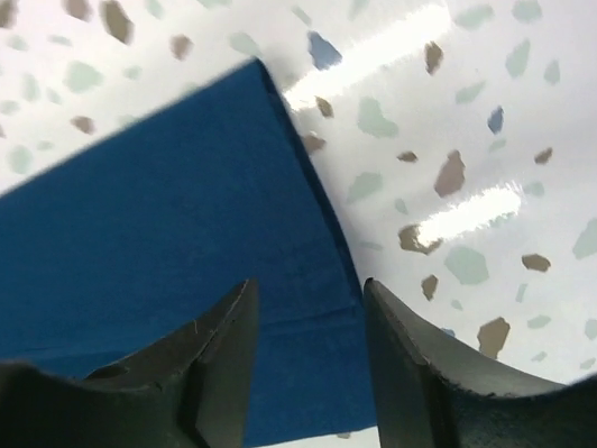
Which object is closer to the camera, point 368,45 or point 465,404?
point 465,404

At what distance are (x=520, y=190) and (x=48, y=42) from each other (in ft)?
0.801

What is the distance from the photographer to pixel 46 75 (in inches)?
9.10

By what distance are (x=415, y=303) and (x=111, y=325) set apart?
0.166 m

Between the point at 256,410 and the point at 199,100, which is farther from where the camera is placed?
the point at 256,410

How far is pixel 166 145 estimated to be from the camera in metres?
0.218

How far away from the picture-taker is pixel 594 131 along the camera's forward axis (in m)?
0.195

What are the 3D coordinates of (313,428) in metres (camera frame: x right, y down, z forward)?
(0.009, 0.117, 0.249)

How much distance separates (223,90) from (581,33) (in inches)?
6.30

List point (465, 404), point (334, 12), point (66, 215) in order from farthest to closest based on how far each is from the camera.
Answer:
1. point (66, 215)
2. point (334, 12)
3. point (465, 404)

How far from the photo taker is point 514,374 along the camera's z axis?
0.071m

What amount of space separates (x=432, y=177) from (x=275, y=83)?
0.289 ft

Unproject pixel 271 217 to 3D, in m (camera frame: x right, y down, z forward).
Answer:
(-0.013, -0.003, 0.215)

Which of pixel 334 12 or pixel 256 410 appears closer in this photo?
pixel 334 12

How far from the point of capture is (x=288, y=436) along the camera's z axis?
25.3 centimetres

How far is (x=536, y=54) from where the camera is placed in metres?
0.192

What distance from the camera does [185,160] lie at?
0.710 ft

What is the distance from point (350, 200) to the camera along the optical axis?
0.220m

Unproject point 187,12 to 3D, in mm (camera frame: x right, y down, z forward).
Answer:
(-52, -100, 213)

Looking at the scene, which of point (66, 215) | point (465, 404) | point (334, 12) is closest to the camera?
point (465, 404)

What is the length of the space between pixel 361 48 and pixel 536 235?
0.122 meters

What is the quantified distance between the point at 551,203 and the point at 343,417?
15.6 cm

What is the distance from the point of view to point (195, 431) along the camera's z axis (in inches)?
2.90
